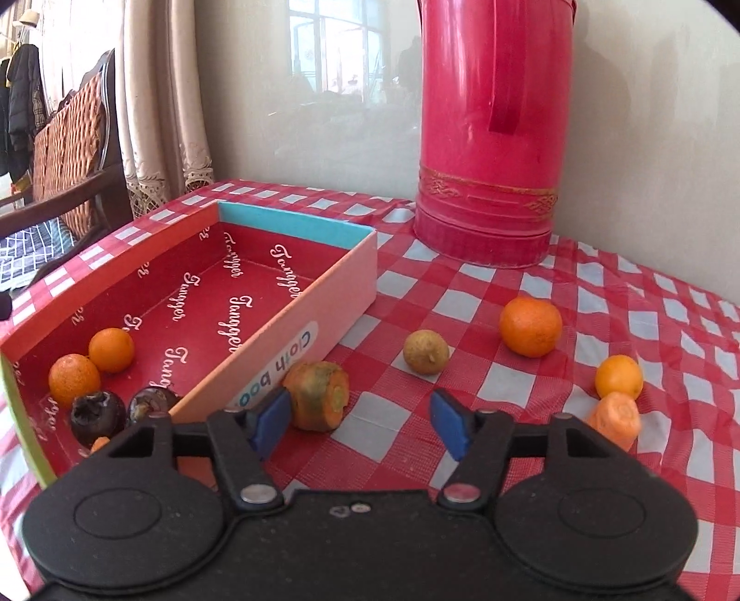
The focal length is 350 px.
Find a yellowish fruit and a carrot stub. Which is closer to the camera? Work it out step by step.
Yellowish fruit: at (426, 352), depth ≈ 18.6 cm
Carrot stub: at (319, 389), depth ≈ 15.3 cm
Compare the depths: 15.3 < 18.6
Answer: carrot stub
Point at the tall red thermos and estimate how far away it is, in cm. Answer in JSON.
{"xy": [490, 134], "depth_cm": 23.4}
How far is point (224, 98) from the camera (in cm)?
52.1
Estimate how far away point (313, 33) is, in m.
0.381
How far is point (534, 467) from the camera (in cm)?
13.6
